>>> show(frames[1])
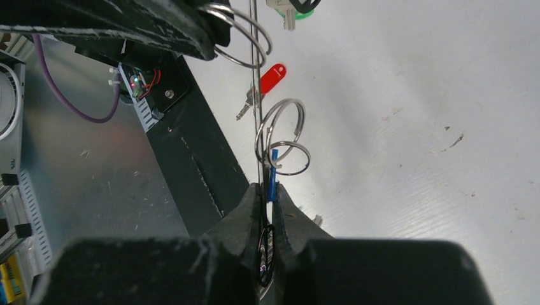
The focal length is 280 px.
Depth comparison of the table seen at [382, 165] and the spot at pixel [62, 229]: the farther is the spot at pixel [62, 229].
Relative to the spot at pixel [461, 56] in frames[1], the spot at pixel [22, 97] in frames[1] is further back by 29.3 centimetres.
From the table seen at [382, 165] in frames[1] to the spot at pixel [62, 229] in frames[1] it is 59.2 centimetres.
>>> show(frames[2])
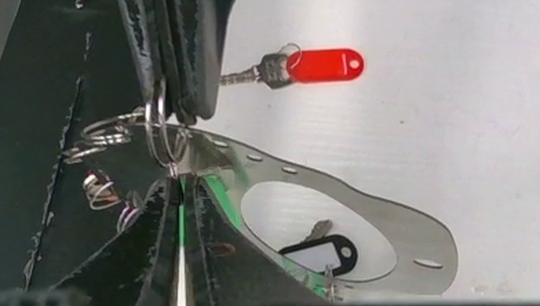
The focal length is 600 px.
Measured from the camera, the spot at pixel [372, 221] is 34.7 centimetres away.
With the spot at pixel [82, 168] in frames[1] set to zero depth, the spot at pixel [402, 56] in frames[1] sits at -21.0 centimetres.
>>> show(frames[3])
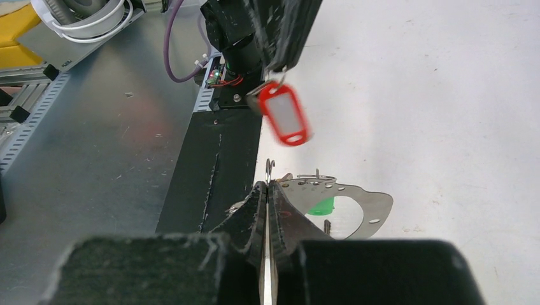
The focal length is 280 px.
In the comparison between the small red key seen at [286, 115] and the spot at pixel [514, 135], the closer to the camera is the small red key seen at [286, 115].
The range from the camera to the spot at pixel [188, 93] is 50.4 centimetres.
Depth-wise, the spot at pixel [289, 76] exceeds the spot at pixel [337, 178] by 12.0 centimetres.
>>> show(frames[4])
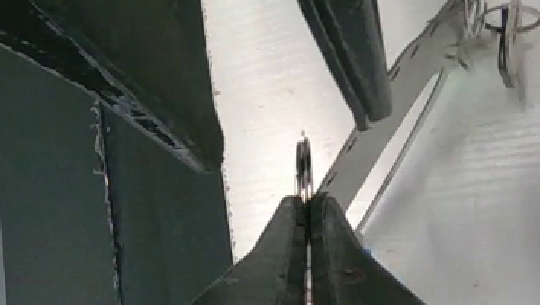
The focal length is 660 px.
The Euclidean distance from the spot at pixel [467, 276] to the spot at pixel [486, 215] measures 2.6 centimetres.
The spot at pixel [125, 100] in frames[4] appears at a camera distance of 12.0 centimetres.
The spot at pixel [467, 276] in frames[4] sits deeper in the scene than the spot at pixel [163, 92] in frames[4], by 13.3 centimetres.
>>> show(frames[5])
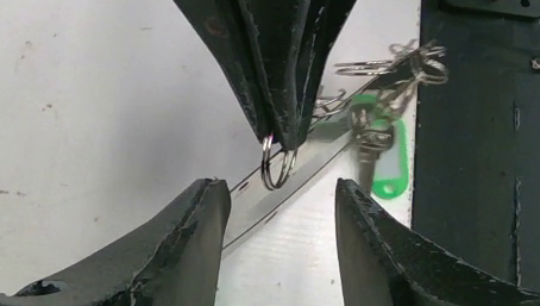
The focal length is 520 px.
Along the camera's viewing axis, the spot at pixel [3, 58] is 30.2 centimetres out.
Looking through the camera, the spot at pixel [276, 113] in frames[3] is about 15.3 centimetres away.
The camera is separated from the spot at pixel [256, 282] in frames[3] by 5.2 centimetres.
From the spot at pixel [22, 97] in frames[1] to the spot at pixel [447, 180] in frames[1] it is 77.9 centimetres.
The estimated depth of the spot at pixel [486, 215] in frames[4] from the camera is 26.1 centimetres.
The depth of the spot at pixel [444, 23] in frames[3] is 48.4 centimetres.
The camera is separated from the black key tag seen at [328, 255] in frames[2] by 33.9 centimetres.
